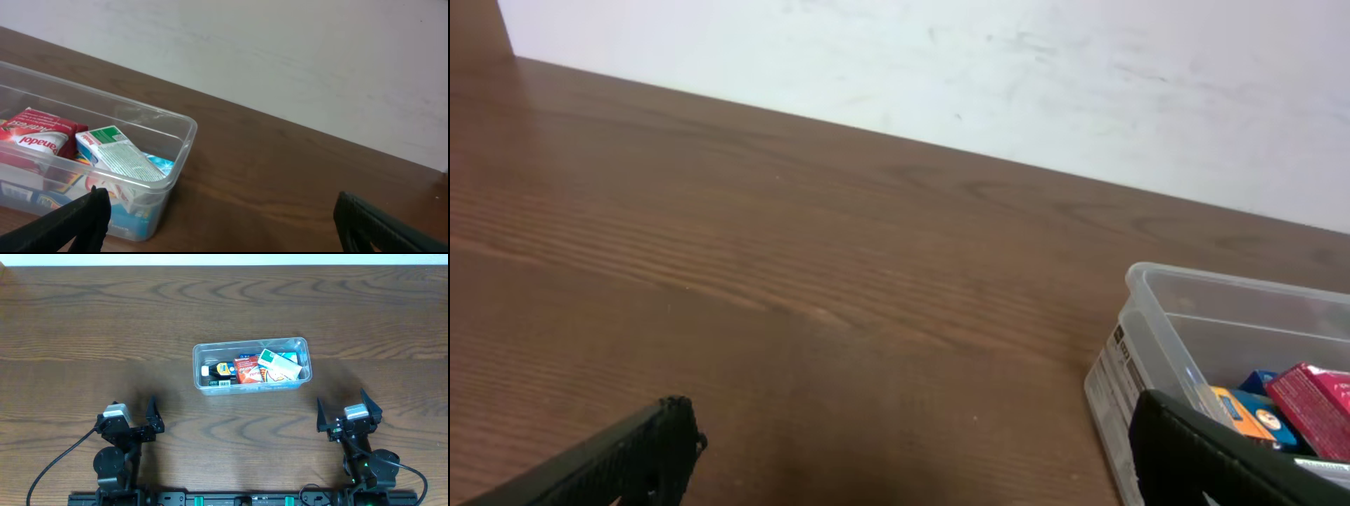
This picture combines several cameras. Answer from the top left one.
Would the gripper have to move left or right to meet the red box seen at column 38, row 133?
Left
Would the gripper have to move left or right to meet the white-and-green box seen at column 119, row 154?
Left
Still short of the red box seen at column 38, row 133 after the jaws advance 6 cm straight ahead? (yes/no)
Yes
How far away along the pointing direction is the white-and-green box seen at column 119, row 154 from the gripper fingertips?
14.4 cm
